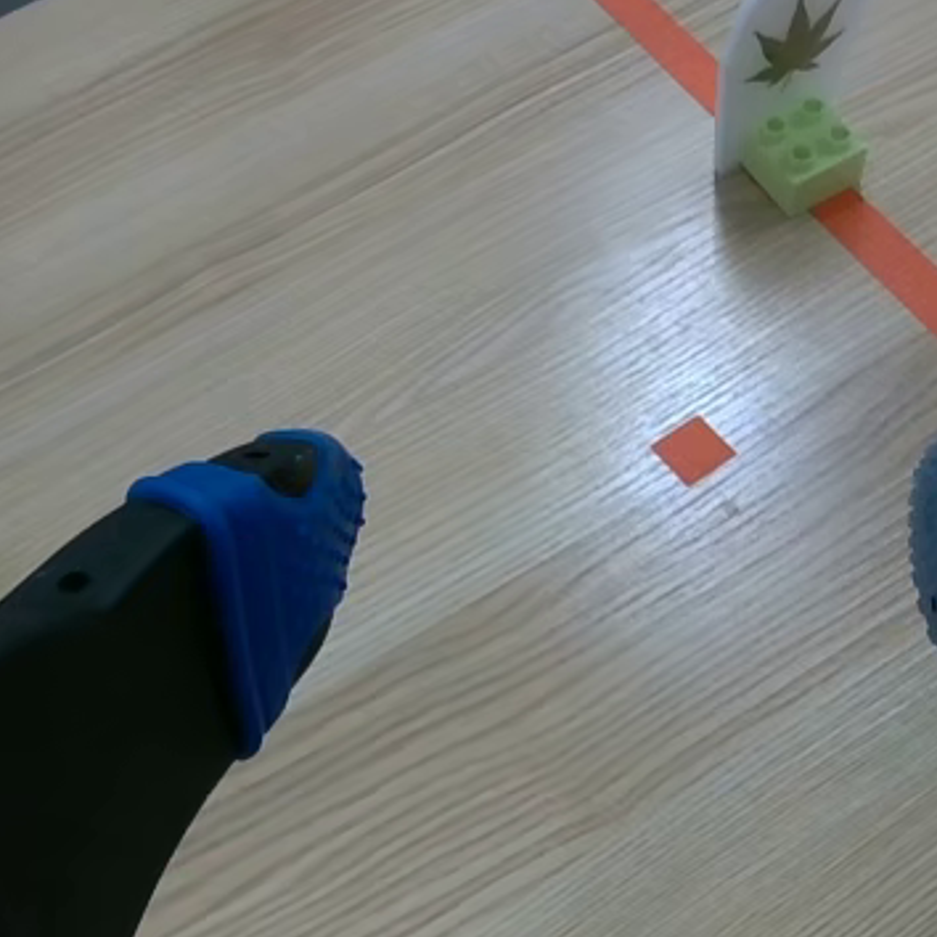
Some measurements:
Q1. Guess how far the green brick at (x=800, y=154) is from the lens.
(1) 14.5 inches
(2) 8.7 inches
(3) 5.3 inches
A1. 1

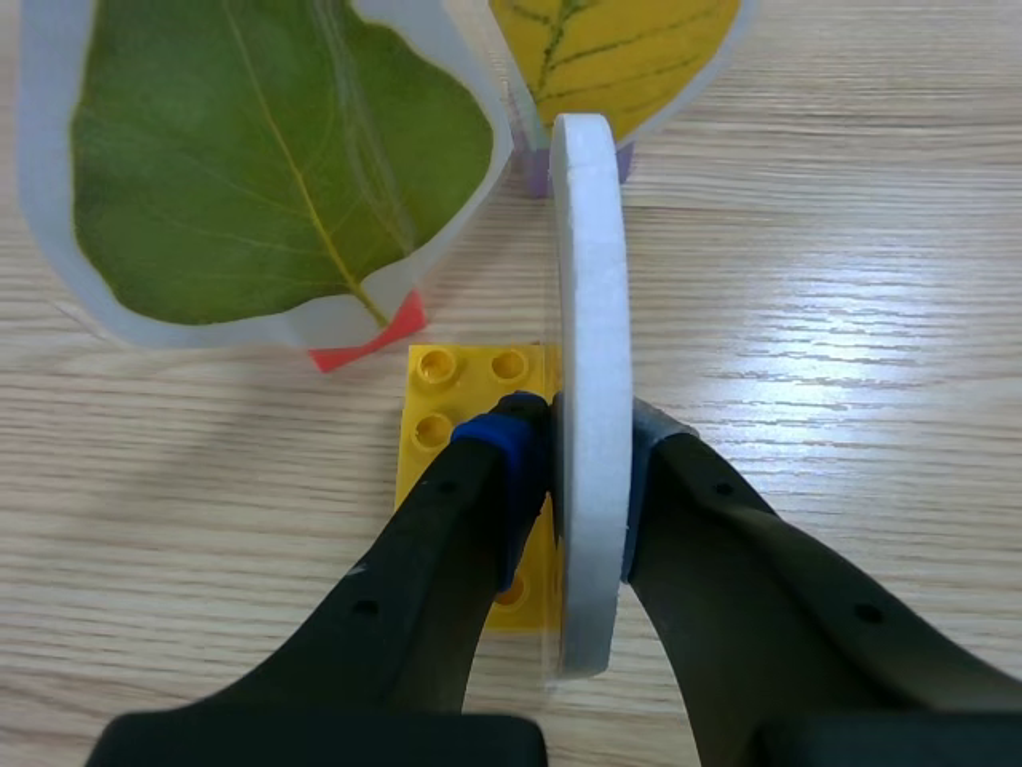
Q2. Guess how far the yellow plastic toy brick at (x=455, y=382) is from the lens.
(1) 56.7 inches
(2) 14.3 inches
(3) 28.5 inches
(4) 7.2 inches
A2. 4

